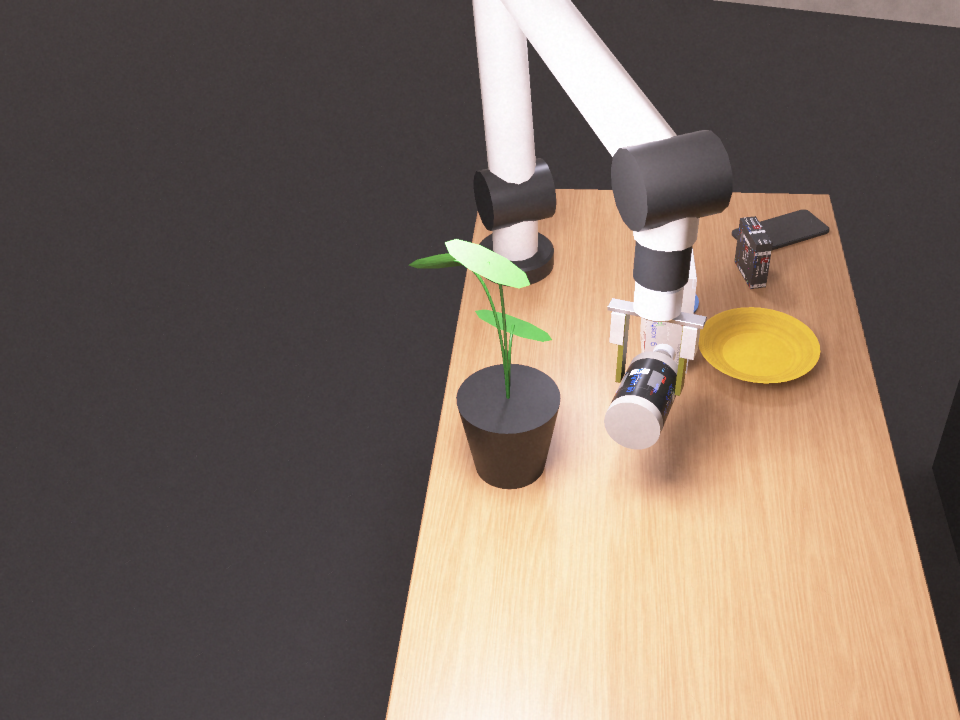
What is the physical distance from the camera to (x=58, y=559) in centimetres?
231.0

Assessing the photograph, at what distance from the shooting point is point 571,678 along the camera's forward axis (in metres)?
1.270

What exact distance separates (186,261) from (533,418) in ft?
6.310

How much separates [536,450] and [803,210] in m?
0.794

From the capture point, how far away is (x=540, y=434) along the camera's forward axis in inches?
56.05

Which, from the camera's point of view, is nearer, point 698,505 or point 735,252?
point 698,505

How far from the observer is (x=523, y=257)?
1.823 metres

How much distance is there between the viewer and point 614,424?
1387mm

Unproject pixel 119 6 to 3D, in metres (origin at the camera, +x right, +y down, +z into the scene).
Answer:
(-1.407, -1.380, 4.457)

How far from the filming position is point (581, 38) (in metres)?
1.393

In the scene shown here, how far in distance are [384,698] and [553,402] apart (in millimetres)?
851

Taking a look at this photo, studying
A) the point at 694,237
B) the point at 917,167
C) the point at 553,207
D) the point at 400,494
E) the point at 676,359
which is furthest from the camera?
the point at 917,167

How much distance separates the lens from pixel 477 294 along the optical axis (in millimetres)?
1819

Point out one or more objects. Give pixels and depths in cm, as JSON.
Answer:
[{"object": "plate", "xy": [759, 345], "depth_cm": 169.2}, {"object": "box", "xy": [753, 252], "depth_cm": 176.6}]

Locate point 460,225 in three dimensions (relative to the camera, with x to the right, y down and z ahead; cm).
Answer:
(-5.4, -37.6, 319.1)

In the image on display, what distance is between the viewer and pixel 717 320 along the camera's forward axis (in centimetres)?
171.5

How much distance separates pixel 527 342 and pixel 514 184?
0.242m
